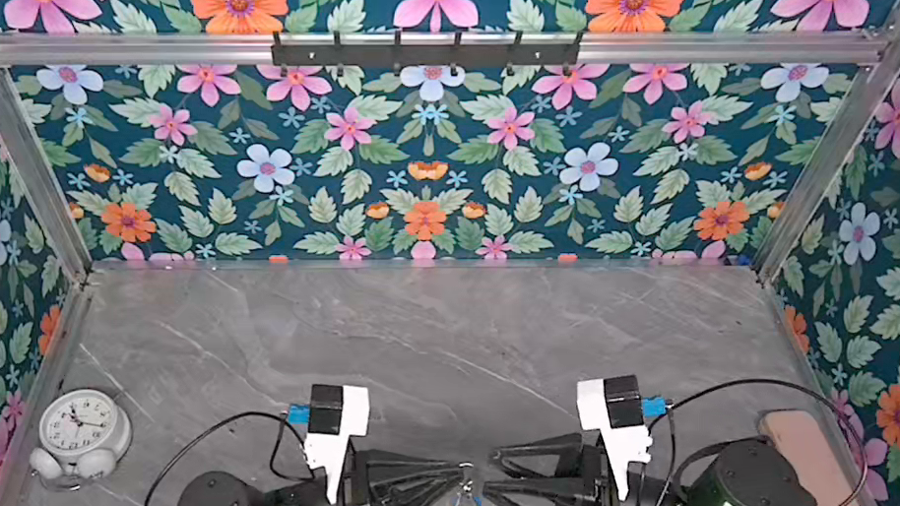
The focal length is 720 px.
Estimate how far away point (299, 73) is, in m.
1.00
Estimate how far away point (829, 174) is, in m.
1.09
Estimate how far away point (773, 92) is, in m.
1.02
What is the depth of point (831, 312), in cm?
111.0
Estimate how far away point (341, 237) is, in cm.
122.7
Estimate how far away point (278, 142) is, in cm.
108.5
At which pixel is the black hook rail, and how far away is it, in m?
(529, 52), 0.937 m
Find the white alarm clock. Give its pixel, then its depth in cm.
(82, 432), 97.7 cm
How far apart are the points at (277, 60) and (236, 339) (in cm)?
42.6
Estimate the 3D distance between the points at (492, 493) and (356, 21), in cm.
65.3
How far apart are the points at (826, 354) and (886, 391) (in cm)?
13.5
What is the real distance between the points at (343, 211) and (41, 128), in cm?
46.5
